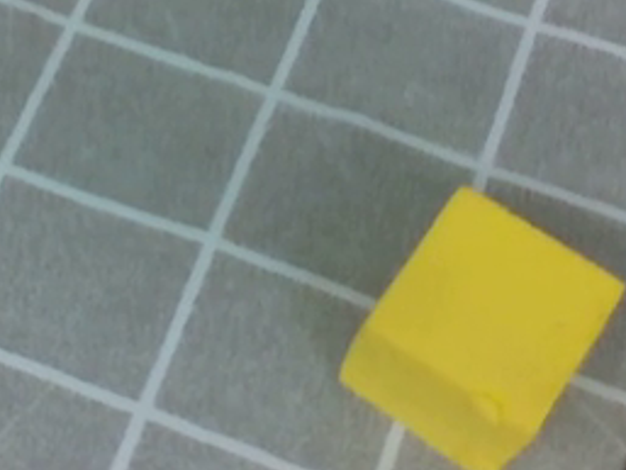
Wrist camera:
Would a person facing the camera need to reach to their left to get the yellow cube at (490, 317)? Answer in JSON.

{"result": "yes"}

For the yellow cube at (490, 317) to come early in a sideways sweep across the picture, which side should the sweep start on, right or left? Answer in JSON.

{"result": "right"}

